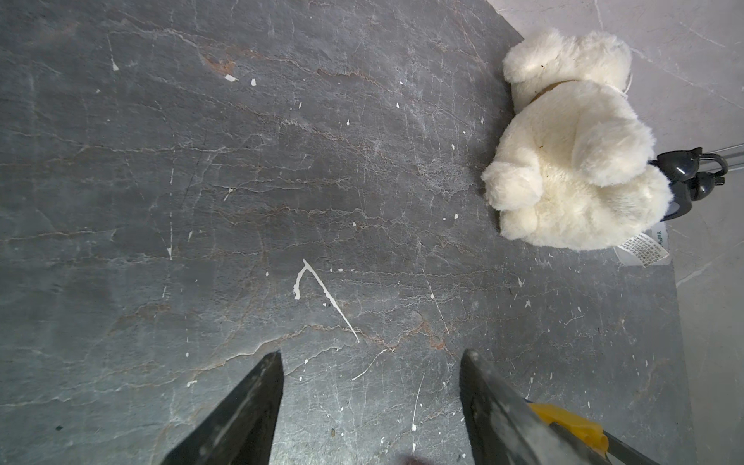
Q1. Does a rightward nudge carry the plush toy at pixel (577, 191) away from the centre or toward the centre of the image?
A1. away from the centre

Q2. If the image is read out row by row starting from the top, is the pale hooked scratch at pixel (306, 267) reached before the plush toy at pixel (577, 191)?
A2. no

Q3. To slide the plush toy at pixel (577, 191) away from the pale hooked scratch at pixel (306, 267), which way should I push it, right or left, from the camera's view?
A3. right

